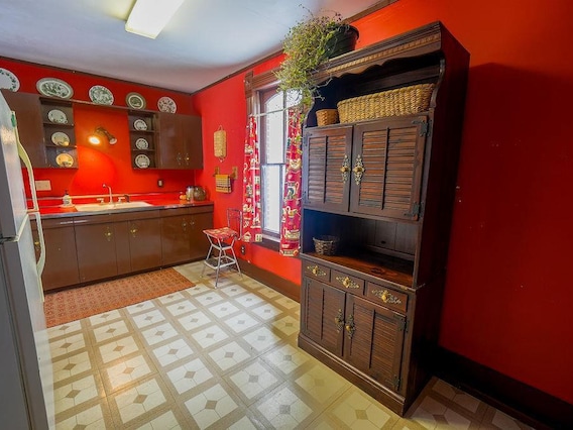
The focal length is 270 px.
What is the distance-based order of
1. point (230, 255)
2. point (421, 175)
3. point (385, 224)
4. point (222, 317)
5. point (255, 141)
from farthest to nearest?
point (230, 255), point (255, 141), point (222, 317), point (385, 224), point (421, 175)

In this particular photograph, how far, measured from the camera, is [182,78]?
3.66 meters

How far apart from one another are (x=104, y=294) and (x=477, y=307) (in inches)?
141

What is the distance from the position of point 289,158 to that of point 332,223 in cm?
77

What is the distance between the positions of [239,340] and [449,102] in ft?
7.45

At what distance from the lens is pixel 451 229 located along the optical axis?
184 cm

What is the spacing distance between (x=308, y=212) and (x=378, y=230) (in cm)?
57

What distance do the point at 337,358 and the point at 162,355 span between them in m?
1.34

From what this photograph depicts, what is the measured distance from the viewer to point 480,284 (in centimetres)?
176

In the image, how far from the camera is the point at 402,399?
1.64 meters

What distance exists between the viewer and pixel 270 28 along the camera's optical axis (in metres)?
2.40

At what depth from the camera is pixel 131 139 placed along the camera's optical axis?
3.91 m

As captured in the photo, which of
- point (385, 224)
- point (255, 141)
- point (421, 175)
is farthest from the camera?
point (255, 141)

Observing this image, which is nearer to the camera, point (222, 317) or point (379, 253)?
point (379, 253)

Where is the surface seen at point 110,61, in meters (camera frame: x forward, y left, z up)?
(3.08, 2.05, 1.78)

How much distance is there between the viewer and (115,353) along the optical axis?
2.10 m

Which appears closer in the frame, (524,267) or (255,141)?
(524,267)

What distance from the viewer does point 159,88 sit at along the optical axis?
4.10 meters

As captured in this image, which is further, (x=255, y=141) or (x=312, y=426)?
(x=255, y=141)

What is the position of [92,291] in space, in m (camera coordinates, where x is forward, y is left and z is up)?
(3.12, 2.30, -0.90)

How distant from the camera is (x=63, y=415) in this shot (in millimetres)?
1560

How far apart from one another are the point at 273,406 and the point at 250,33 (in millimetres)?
2971

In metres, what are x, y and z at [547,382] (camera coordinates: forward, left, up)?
(1.58, -1.47, -0.94)
